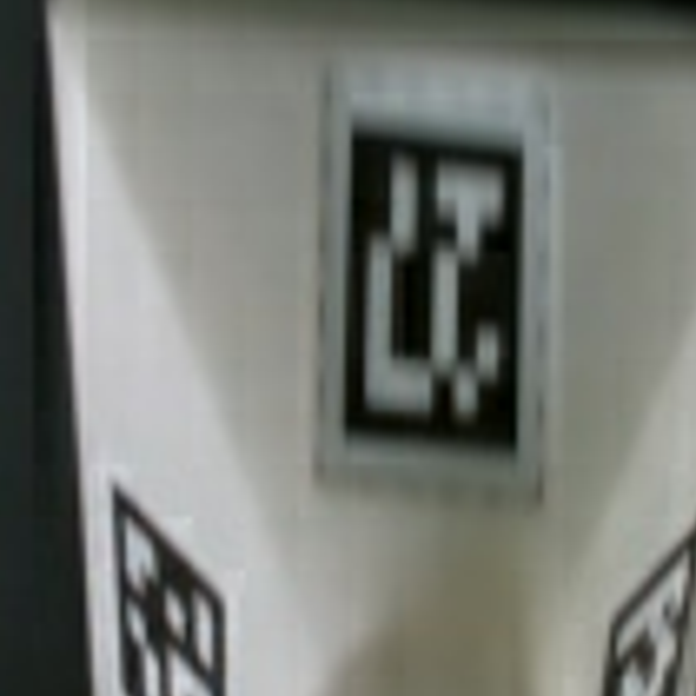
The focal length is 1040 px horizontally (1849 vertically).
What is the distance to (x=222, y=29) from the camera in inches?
4.45

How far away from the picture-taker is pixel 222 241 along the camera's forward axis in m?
0.115

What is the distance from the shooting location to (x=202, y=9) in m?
0.115

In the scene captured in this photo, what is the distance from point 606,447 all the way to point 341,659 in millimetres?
33

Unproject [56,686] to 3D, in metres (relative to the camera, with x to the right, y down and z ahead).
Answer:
(-0.043, 0.028, 0.157)

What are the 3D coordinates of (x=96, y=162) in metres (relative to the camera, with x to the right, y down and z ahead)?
(-0.027, -0.011, 0.116)

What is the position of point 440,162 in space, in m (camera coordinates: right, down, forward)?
(0.010, -0.011, 0.114)

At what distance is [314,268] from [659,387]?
0.041 m

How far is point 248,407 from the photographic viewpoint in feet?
0.382

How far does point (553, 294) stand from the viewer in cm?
11.5

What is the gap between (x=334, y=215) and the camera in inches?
4.50

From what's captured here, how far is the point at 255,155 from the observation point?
0.374 feet

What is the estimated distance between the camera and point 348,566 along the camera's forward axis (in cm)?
11.8

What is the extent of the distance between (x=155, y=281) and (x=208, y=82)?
1.4cm

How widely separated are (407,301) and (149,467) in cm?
3.4

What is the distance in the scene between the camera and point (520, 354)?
0.116m
